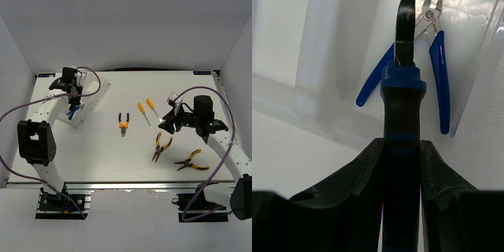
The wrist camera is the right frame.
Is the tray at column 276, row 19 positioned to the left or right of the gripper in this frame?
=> left
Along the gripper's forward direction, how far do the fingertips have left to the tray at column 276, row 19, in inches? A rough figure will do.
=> 6
